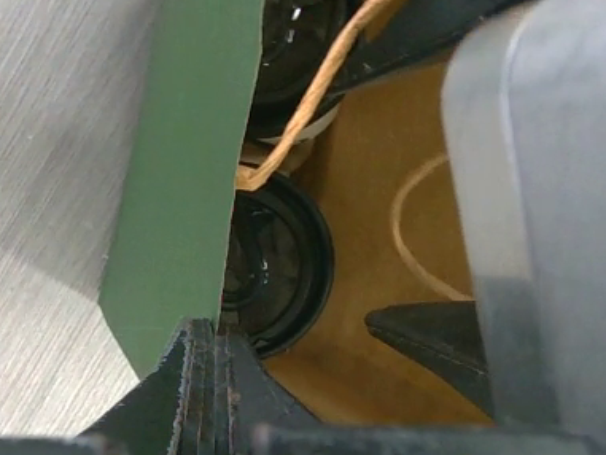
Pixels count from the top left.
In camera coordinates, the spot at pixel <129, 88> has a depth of 37.7 cm.
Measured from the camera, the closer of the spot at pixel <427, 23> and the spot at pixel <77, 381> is the spot at pixel <427, 23>.
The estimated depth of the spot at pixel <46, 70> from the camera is 35.8 cm.
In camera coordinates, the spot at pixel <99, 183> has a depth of 37.5 cm.
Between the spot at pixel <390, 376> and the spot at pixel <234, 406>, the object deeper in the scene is the spot at pixel <390, 376>.
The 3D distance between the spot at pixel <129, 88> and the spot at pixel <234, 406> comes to 32.4 cm.
